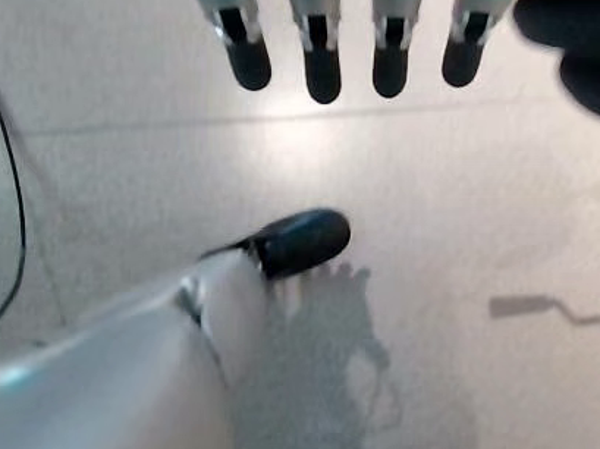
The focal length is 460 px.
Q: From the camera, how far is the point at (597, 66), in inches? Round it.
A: 4 in
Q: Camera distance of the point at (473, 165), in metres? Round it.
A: 0.58 m
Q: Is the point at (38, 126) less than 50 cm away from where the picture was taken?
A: no
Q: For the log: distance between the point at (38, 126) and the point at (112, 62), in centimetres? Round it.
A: 12 cm
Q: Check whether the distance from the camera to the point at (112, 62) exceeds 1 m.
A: no
